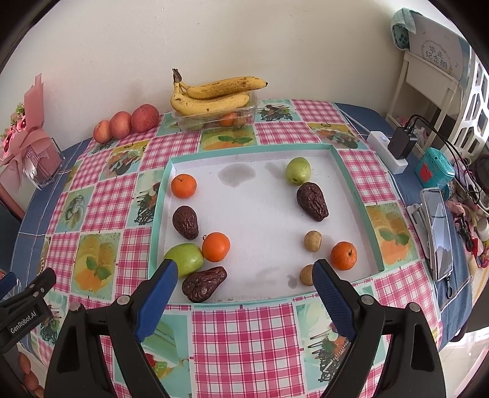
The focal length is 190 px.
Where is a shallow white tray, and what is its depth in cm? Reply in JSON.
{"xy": [243, 198], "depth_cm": 27.8}
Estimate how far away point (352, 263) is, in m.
0.195
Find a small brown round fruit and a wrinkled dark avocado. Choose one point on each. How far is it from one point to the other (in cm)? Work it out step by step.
Small brown round fruit: pixel (313, 238), depth ≈ 22.0 cm
Wrinkled dark avocado: pixel (309, 195), depth ≈ 24.0 cm
Gap in the image plane ≈ 5.4 cm
Depth gap = 24.0 - 22.0 = 2.0 cm
Straight-line distance = sqrt(gap in the image plane^2 + depth gap^2) = sqrt(5.4^2 + 2.0^2) = 5.8 cm
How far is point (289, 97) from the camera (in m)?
0.466
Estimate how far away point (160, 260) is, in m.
0.226
